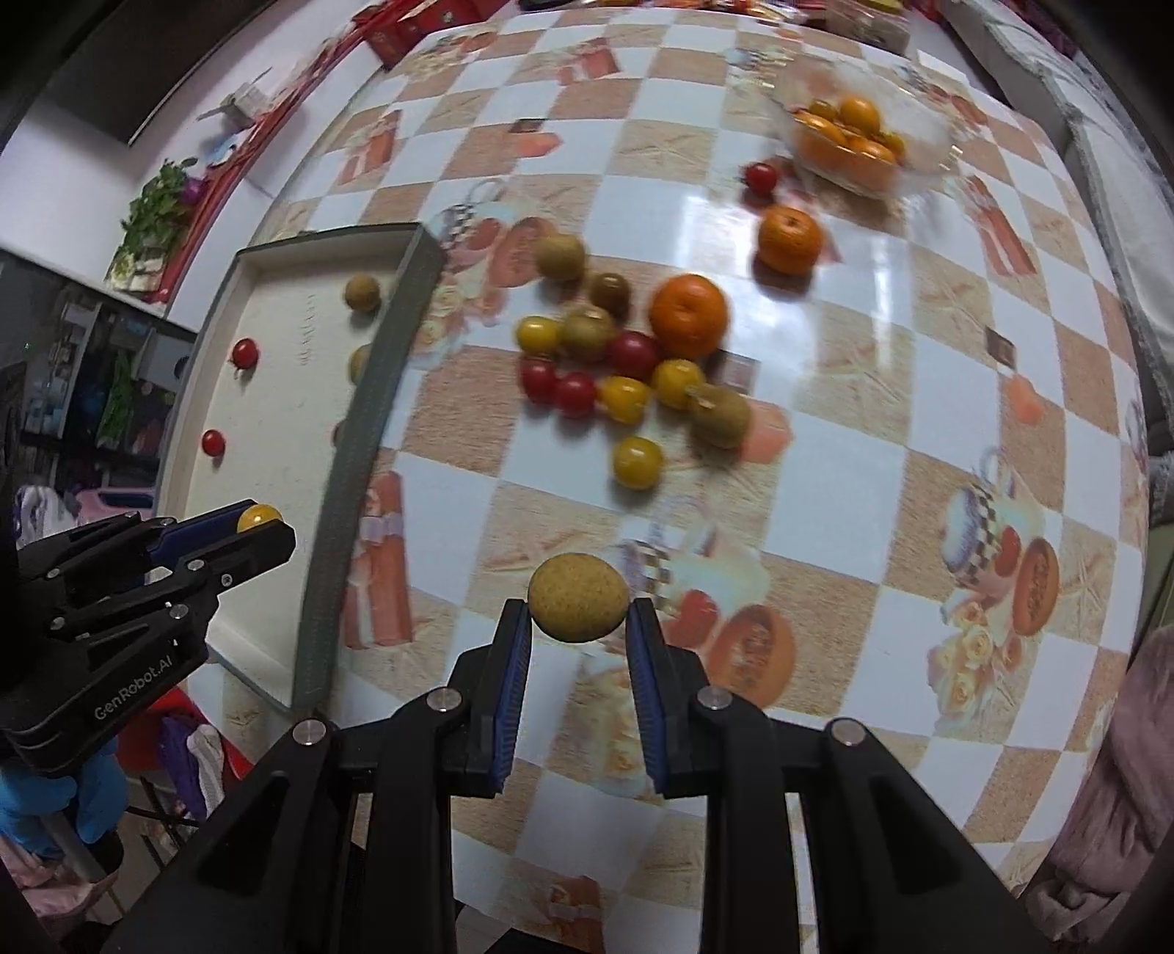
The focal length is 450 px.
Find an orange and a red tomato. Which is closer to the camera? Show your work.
Orange: pixel (687, 312), depth ≈ 17.4 cm
Red tomato: pixel (577, 389), depth ≈ 19.4 cm
Comparison: 17.4 < 19.4
Closer to the camera: orange
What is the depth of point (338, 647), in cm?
23.0
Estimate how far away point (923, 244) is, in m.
0.17
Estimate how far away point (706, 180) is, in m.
0.21
